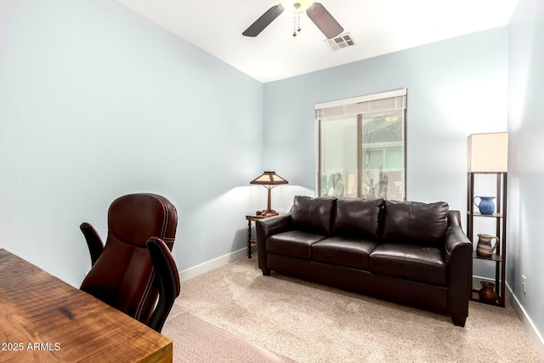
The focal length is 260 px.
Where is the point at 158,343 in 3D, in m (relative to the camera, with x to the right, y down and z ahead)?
(-0.27, 0.38, 0.63)

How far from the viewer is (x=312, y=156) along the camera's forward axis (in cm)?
402

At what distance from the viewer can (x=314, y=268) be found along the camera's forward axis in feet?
9.24

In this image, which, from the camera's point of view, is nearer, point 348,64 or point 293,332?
point 293,332

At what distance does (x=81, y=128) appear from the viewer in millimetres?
2211

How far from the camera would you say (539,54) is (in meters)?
1.93

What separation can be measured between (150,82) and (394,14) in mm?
2535

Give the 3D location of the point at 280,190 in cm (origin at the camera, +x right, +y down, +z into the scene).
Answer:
(15, 15, 431)

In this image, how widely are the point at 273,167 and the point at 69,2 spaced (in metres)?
3.03

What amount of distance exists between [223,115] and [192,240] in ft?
5.57

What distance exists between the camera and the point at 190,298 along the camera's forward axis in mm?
2605

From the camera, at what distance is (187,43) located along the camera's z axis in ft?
10.2

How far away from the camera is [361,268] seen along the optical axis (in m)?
2.55

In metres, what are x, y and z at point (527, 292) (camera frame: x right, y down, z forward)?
(2.03, 0.88, 2.10)

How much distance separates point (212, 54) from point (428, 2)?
7.95 feet

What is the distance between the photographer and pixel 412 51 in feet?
10.6

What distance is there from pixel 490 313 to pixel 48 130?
3.97 metres

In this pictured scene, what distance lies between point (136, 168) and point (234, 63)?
80.0 inches

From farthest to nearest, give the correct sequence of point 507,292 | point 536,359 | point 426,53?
point 426,53, point 507,292, point 536,359

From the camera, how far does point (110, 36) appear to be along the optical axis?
241 cm

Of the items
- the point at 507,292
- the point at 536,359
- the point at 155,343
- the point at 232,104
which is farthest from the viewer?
the point at 232,104

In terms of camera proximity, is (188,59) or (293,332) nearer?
(293,332)
